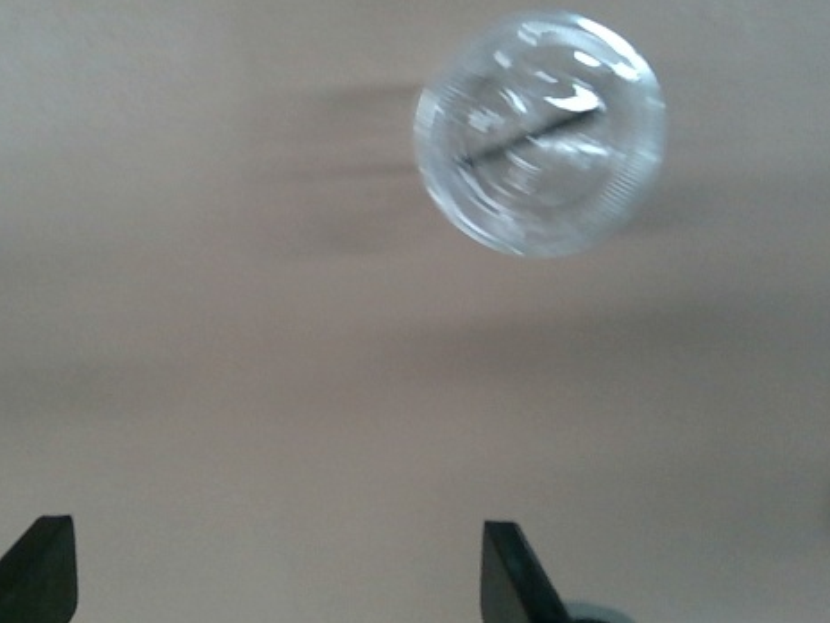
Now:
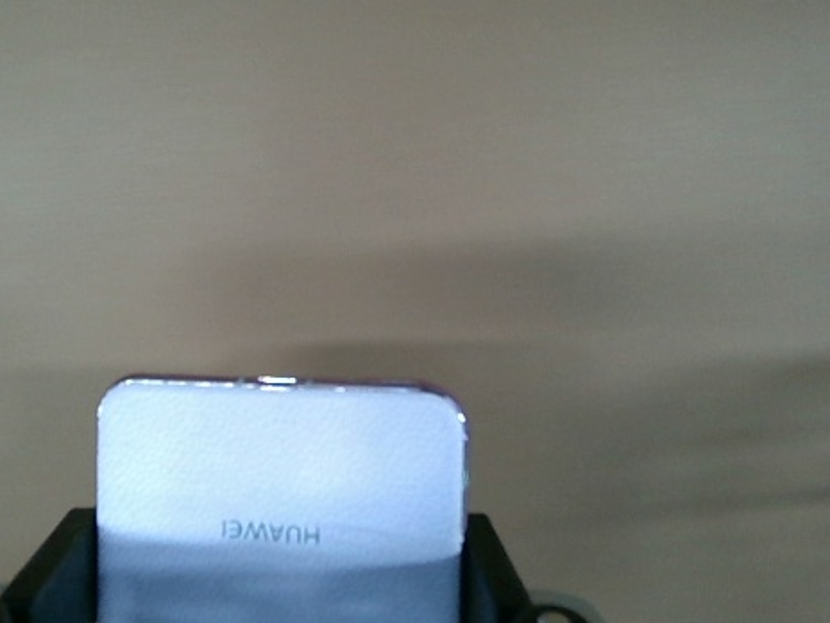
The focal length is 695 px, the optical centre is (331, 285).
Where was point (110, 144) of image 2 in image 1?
out of view
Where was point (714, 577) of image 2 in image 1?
[298, 220]
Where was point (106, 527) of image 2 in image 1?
moved
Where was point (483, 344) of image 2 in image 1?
[155, 85]
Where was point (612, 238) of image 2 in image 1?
[222, 22]
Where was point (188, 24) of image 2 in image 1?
out of view
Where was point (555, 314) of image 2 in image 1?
[193, 66]
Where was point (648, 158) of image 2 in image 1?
out of view
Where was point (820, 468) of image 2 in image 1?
[355, 156]
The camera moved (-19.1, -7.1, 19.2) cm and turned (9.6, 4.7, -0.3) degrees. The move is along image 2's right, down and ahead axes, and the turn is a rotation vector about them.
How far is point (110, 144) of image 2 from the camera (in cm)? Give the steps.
In image 1: out of view, so can't triangulate
Depth by eye: about 22.1 cm
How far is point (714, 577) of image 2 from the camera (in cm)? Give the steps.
In image 1: (298, 220)
Lens distortion: small
With the camera's turn undone = (298, 220) rotated by (-9.6, -4.7, 0.3) degrees = (241, 336)
Shift in x = 241 - 714 = -473 px
Pixels from centre = 241 - 331 = -90 px
Depth = (focal length * move right - pixels from centre * move ahead) / shift = (695 * (-19.1) - (-90) * 19.2) / (-473) = (-13274.5 - (-1728)) / (-473) = -11546.5 / (-473) = 24.4 cm
